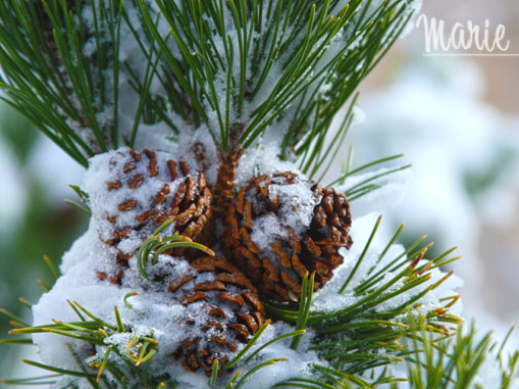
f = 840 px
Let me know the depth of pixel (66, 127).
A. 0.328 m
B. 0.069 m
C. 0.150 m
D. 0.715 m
A. 0.328 m
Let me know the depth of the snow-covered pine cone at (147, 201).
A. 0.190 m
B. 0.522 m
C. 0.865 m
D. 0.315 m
D. 0.315 m
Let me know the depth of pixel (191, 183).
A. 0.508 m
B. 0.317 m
B. 0.317 m
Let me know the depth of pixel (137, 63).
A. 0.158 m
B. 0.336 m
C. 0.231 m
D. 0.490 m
B. 0.336 m
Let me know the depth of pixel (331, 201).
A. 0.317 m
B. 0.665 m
A. 0.317 m
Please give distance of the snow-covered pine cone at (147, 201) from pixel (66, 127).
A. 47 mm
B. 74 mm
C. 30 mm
A. 47 mm
